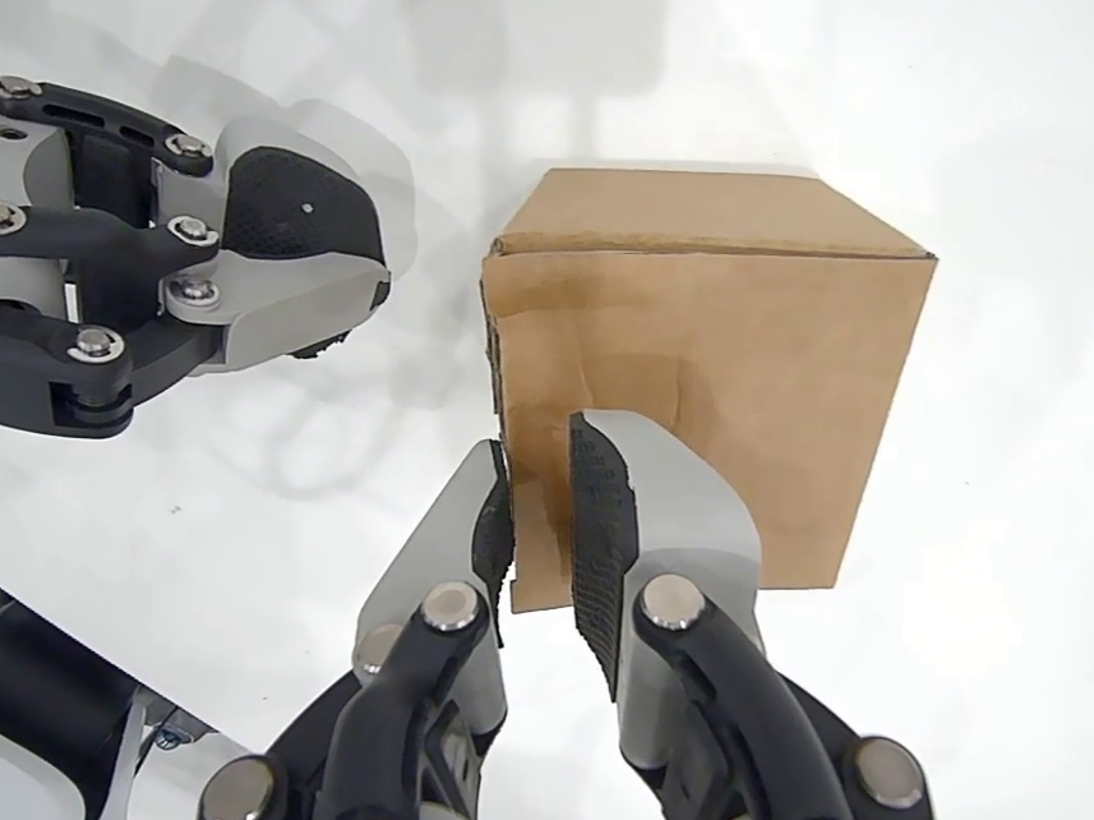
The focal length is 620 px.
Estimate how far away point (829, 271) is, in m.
0.111
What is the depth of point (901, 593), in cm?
25.9
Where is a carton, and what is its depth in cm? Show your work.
Position in the image: (737, 368)
Edge pixels: (495, 394), (905, 361)
Span in the image = √((905 - 495)² + (394 - 361)²) = 411 px
True span ≈ 8.1 cm
Depth = focal length · true span / span in the image = 620 · 8.1 / 411 = 12.2 cm
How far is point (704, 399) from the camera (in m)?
0.123
